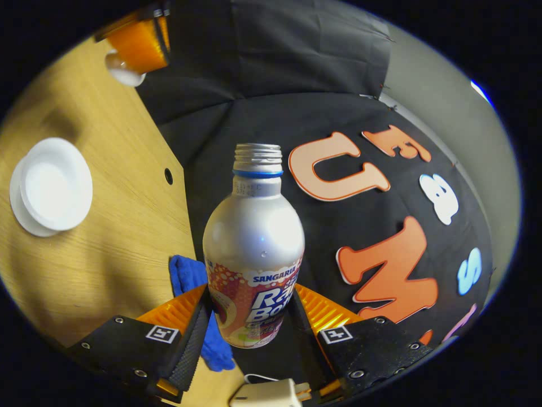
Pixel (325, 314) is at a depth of 0.086 metres.
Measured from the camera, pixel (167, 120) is 0.619 metres away.
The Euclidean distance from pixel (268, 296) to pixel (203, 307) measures 0.046 metres.
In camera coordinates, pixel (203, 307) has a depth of 0.093 metres.
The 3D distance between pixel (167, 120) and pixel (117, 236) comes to 0.665 metres.
